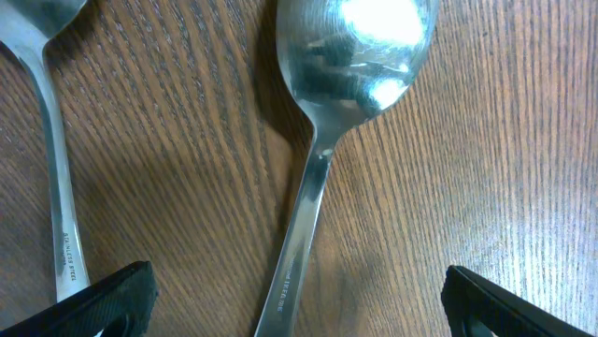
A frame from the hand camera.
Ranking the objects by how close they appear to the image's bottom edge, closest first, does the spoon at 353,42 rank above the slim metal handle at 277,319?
no
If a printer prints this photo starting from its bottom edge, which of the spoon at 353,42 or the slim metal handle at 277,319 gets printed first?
the slim metal handle
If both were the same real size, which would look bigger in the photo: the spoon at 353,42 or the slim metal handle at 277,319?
the spoon
